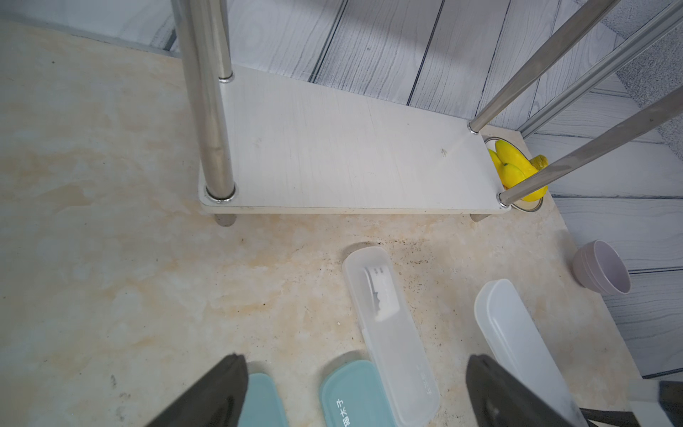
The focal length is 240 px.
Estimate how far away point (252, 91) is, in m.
0.306
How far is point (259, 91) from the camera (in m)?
0.311
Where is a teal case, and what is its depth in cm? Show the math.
Position in the image: (354, 402)
Opposite edges: (323, 411), (384, 391)
Size in the image = √((384 − 323)² + (411 − 391)²) = 64 px
Physical size ≈ 7.3 cm
Distance = focal length × physical size ÷ size in the image = 240 × 7.3 ÷ 64 = 27.4 cm
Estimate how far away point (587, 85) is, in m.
0.592
